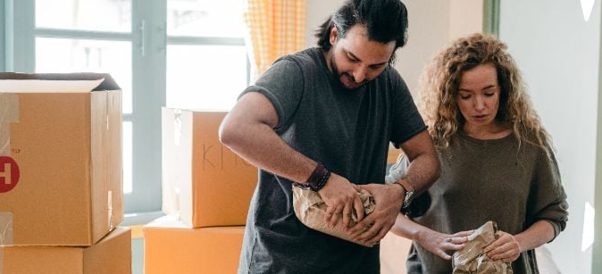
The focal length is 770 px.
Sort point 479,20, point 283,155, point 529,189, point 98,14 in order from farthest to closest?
point 479,20
point 98,14
point 529,189
point 283,155

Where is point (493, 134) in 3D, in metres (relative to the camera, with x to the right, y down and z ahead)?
(0.46, -0.01, 1.85)

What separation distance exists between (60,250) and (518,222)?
1.03m

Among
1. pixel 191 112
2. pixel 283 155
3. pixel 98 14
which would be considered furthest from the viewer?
pixel 98 14

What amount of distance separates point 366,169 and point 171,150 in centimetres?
99

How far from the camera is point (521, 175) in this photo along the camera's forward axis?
1.78 m

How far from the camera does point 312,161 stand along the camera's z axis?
149 centimetres

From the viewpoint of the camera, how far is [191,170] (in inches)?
90.9

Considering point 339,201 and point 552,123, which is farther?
point 552,123

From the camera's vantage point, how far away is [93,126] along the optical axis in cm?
166

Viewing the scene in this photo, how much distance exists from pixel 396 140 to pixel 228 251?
82 cm

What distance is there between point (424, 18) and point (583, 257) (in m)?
1.60

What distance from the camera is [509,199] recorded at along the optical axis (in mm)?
1763

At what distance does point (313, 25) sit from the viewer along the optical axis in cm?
399

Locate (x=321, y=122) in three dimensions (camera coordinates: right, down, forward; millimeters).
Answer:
(44, -30, 1597)

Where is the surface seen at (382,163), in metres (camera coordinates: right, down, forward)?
(0.18, 0.06, 1.71)

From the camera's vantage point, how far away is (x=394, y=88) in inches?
68.1

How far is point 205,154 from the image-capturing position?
2.31 metres

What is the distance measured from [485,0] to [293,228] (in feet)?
9.94

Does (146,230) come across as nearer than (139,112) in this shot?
Yes

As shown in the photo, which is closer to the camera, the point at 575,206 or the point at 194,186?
the point at 194,186

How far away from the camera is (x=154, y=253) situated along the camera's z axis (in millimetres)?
2411

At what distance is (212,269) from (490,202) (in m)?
0.98
